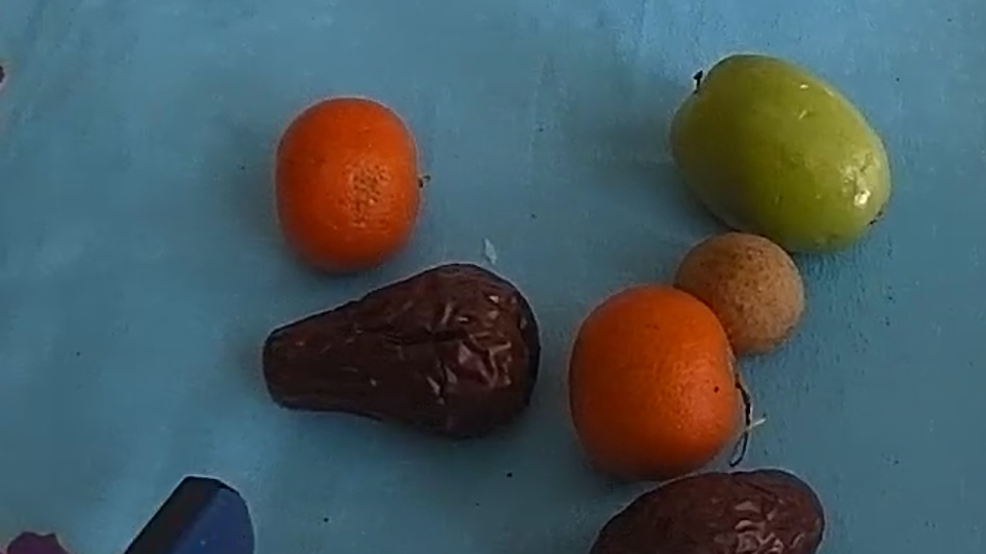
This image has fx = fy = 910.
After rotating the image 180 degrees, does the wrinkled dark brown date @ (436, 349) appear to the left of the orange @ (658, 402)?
no

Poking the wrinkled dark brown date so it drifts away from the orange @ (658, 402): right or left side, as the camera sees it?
right

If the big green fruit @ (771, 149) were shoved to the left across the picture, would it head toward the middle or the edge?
the middle

